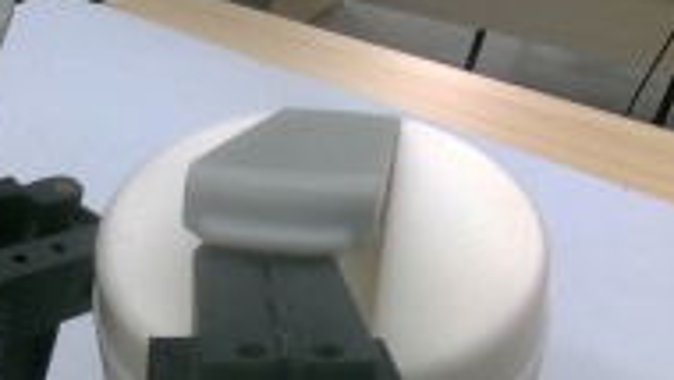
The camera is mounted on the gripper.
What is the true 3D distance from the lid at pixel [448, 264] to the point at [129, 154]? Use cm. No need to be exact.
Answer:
about 28 cm
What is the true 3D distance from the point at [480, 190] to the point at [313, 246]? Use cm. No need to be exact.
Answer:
about 5 cm
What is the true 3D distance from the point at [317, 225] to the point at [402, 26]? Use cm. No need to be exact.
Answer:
about 202 cm
